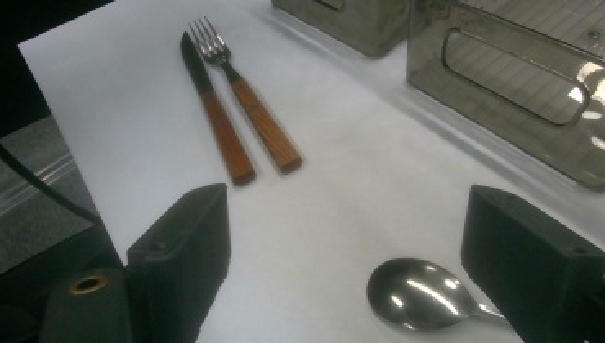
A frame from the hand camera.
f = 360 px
I want to know how far the steel spoon seen at (x=421, y=294) is from the camera.
A) 0.18 metres
B) 0.09 metres
C) 0.35 metres
Answer: A) 0.18 metres
Estimate the distance between the camera and point (x=429, y=231).
A) 0.20 metres
B) 0.10 metres
C) 0.05 metres
D) 0.41 metres
Answer: A) 0.20 metres
Depth to point (x=87, y=90), please.
A) 0.33 metres
B) 0.65 metres
Answer: A) 0.33 metres
camera to point (x=17, y=64) distance pls
A) 1.51 metres
B) 1.07 metres
Answer: B) 1.07 metres
Estimate how far from the lens point (x=403, y=97) is.
A) 0.53 metres
B) 0.27 metres
Answer: B) 0.27 metres
Quick one: point (x=74, y=180) or point (x=416, y=283), which is farther out from the camera?
A) point (x=74, y=180)
B) point (x=416, y=283)
Answer: A) point (x=74, y=180)
Tell me the distance from the viewpoint to point (x=355, y=138).
A) 0.50 metres
B) 0.25 metres
C) 0.71 metres
D) 0.35 metres
Answer: B) 0.25 metres
Say how far point (x=74, y=180) is from the steel spoon seen at (x=421, y=294).
A) 1.27 metres
B) 2.40 metres
Answer: A) 1.27 metres
